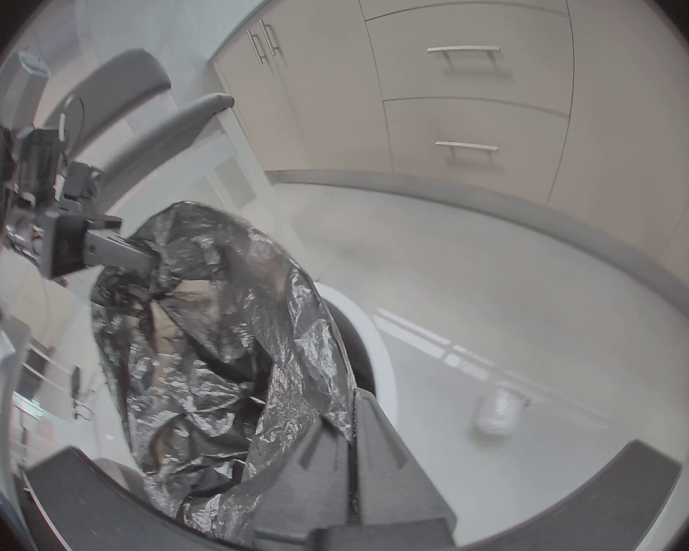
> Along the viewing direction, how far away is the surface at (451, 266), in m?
0.464
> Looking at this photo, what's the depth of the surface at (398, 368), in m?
0.348
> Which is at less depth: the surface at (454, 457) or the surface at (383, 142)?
surface at (454, 457)
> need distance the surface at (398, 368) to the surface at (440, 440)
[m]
0.146
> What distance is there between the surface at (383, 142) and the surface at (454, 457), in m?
0.759
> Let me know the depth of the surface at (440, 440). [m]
0.249
